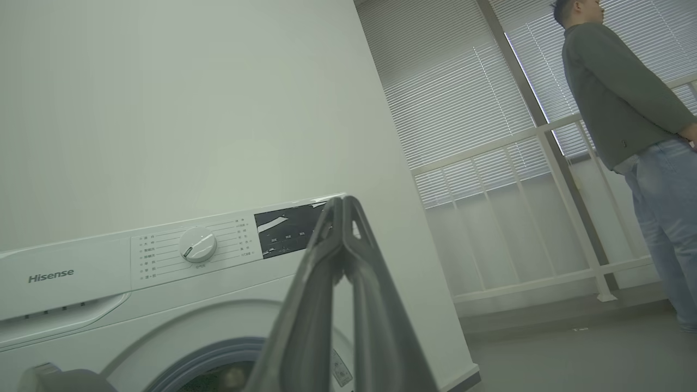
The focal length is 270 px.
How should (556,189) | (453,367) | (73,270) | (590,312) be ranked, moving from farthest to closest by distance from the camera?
(556,189)
(590,312)
(453,367)
(73,270)

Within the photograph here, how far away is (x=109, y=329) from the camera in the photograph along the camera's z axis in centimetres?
35.7

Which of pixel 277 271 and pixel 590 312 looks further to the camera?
pixel 590 312

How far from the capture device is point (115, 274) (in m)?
0.381

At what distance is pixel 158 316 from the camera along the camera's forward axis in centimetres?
38.3

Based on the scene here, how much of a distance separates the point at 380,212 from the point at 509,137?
1245 mm

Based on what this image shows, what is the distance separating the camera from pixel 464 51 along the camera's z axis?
188.6 cm

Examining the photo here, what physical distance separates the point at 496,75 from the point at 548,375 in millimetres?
1765

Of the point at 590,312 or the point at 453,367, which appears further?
the point at 590,312

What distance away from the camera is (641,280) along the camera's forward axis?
1.539m

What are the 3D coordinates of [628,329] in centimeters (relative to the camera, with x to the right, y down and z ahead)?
(135.7, 68.4, 119.6)

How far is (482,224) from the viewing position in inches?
74.12

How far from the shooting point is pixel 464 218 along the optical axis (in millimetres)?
1926

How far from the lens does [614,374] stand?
943 mm

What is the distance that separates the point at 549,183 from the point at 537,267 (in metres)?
0.571

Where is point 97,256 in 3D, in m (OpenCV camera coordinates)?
(-0.372, 0.103, 0.382)

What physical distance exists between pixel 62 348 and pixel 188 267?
0.180 m

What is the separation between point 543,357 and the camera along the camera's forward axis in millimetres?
1206

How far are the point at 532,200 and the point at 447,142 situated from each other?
2.282 ft

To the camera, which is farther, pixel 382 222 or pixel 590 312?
pixel 590 312

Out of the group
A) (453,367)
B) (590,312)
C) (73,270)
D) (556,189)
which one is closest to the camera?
(73,270)

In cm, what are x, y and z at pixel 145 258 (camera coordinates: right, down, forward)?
(-31.3, 10.9, 40.4)

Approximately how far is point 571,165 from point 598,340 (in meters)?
1.060
